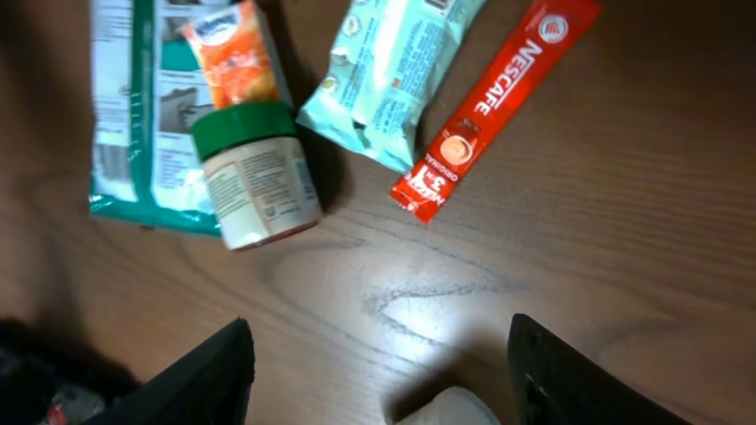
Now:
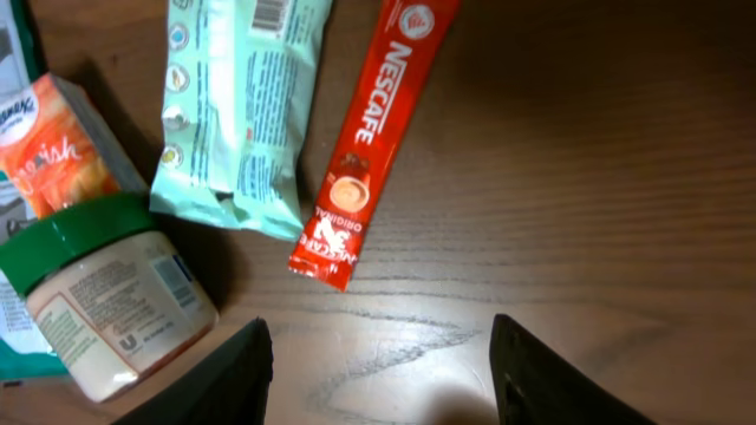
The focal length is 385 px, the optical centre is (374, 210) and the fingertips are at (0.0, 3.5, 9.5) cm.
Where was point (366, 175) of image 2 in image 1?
[474, 139]
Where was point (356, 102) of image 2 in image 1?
[484, 80]
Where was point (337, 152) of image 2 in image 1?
[456, 115]
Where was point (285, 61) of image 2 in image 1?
[441, 34]
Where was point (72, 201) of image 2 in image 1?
[245, 99]
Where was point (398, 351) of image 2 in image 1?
[452, 284]
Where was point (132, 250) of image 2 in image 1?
[284, 147]
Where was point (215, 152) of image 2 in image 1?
[364, 90]
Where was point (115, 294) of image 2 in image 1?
[269, 174]
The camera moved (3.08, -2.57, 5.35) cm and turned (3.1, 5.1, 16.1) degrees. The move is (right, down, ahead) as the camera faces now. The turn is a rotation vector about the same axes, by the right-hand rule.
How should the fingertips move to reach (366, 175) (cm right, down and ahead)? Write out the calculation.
Same point in image 1: (474, 139)
Lens distortion: small
Corrected for the turn = (474, 139) rotated by (-3.1, -5.1, -16.1) degrees = (418, 142)
Disparity in x = 418 - 366 = 52 px
Pixels from centre = 418 - 374 = 44 px
Depth = (focal length · move right - pixels from centre · move ahead) / disparity = (385 · 3.08 - 44 · 5.35) / 52 = (1185.8 - 235.4) / 52 = 950.4 / 52 = 18.3 cm
Right of the camera = (x - centre x) · depth / focal length = (366 - 374) · 18.3 / 385 = -0.4 cm
Down from the camera = (y - centre y) · depth / focal length = (175 - 210) · 18.3 / 385 = -1.7 cm
Offset = (right, down, depth) - fingertips = (-0.4, -1.7, 18.3) - (0.0, 3.5, 9.5) = (-0.4, -5.2, 8.8) cm
Is that point where the fingertips would close? no
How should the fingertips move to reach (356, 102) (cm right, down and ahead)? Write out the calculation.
Same point in image 1: (484, 80)
Lens distortion: small
Corrected for the turn = (484, 80) rotated by (-3.1, -5.1, -16.1) degrees = (411, 85)
Disparity in x = 411 - 356 = 55 px
Pixels from centre = 411 - 374 = 37 px
Depth = (focal length · move right - pixels from centre · move ahead) / disparity = (385 · 3.08 - 37 · 5.35) / 55 = (1185.8 - 197.95) / 55 = 987.85 / 55 = 18.0 cm
Right of the camera = (x - centre x) · depth / focal length = (356 - 374) · 18.0 / 385 = -0.8 cm
Down from the camera = (y - centre y) · depth / focal length = (102 - 210) · 18.0 / 385 = -5.0 cm
Offset = (right, down, depth) - fingertips = (-0.8, -5.0, 18.0) - (0.0, 3.5, 9.5) = (-0.8, -8.5, 8.5) cm
Is that point where the fingertips would close? no
